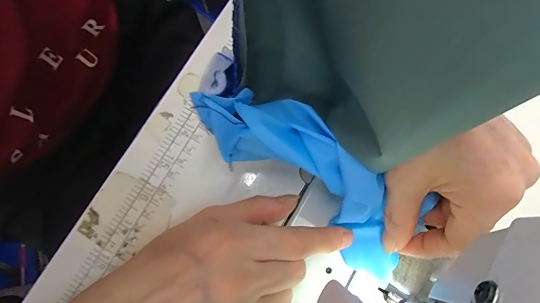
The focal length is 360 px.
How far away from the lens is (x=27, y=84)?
27.0 centimetres

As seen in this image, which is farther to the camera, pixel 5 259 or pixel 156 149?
pixel 5 259

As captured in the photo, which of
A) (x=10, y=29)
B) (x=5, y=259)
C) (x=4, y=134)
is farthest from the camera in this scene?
(x=5, y=259)

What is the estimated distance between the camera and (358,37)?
0.446 ft

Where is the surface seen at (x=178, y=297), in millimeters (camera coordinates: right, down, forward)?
(-46, 74, 181)

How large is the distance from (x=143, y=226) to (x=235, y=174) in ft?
0.229

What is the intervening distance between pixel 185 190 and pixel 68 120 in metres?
0.153

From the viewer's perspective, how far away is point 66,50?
0.285 meters

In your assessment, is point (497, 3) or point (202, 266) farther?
point (202, 266)

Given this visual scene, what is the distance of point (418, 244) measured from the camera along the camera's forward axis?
210 millimetres

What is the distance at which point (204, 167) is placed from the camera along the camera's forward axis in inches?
9.64

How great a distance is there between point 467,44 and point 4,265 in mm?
1142

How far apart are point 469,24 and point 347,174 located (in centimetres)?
10.1

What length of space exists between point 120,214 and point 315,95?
0.494 ft

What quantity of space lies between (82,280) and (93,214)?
0.137 ft

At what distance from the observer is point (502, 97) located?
124mm

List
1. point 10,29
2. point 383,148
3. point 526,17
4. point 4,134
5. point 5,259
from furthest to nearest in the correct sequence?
1. point 5,259
2. point 4,134
3. point 10,29
4. point 383,148
5. point 526,17

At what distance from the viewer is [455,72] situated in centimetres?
11.9

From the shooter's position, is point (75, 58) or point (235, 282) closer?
point (235, 282)

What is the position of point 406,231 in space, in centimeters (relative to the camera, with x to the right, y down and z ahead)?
(7.8, 4.6, 20.3)

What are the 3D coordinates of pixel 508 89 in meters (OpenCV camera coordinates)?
(0.080, -0.021, 0.119)

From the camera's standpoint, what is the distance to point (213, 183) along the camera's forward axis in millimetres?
244

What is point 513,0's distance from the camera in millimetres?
93
